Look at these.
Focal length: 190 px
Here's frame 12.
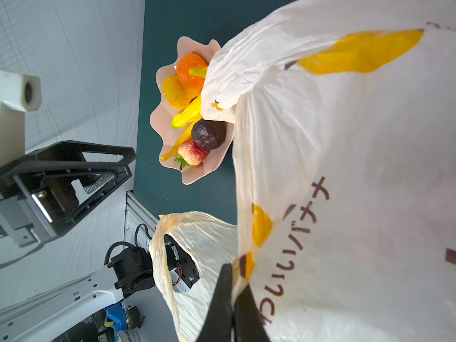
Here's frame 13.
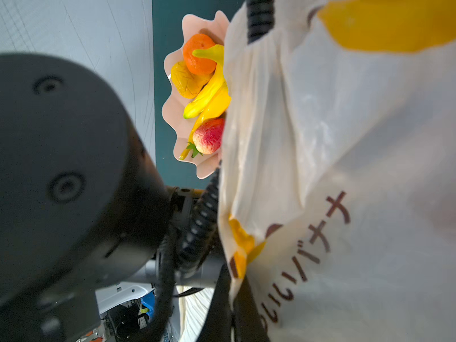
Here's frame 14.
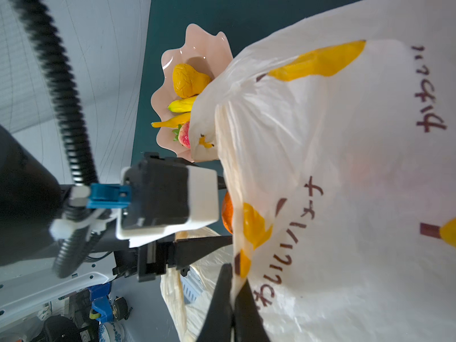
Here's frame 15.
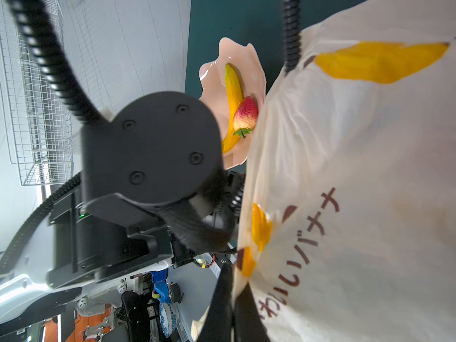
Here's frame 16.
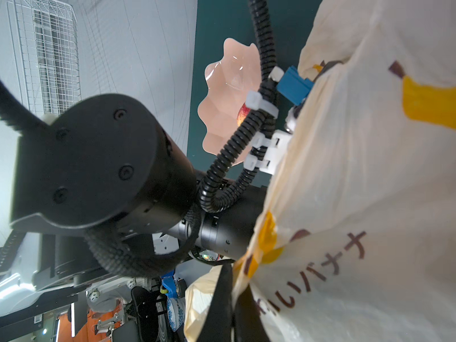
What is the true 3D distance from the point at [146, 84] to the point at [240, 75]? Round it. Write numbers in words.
thirty-eight centimetres

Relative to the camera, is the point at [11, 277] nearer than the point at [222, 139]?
yes

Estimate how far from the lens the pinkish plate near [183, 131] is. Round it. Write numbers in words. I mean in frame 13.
forty-three centimetres

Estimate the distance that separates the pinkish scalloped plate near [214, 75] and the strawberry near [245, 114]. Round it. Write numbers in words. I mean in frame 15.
fourteen centimetres

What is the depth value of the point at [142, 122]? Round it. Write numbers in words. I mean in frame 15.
nine centimetres

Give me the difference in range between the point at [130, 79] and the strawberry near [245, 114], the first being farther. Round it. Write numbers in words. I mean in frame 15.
twenty-two centimetres

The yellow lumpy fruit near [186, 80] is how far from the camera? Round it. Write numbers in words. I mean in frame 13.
thirty-six centimetres

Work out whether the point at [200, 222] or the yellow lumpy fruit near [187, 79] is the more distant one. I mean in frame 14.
the yellow lumpy fruit near [187, 79]

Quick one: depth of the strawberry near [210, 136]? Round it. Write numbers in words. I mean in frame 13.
thirty-six centimetres

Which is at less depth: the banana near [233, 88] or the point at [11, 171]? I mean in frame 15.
the banana near [233, 88]

